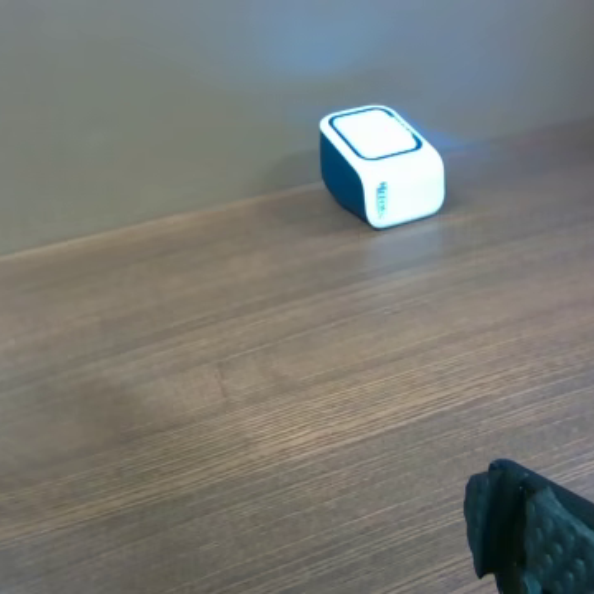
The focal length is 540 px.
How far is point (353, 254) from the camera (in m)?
0.49
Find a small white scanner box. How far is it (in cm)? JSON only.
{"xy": [381, 164], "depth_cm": 50.4}
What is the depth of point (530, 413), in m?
0.31
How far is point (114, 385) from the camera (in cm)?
37.8
